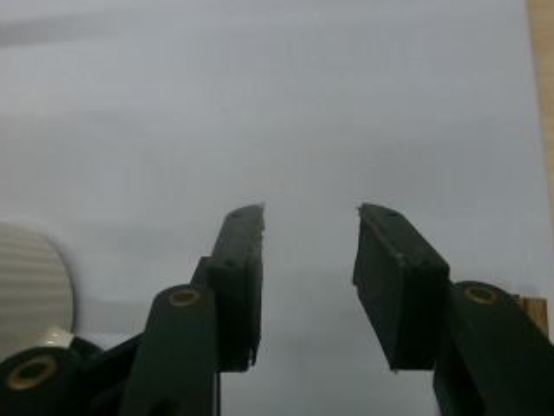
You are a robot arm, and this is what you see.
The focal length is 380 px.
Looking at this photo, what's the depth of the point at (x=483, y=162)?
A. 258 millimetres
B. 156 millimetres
B

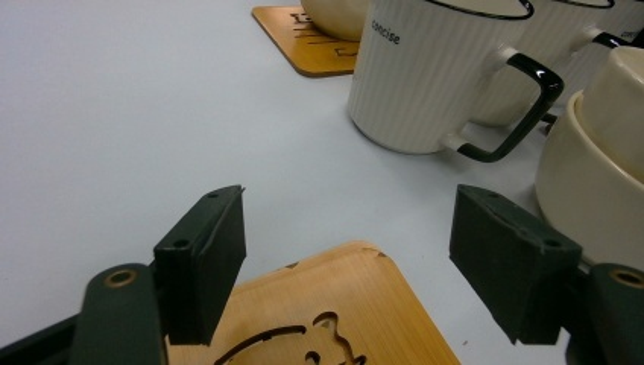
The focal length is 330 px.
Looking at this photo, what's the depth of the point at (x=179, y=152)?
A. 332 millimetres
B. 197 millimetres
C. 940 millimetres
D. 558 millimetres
B

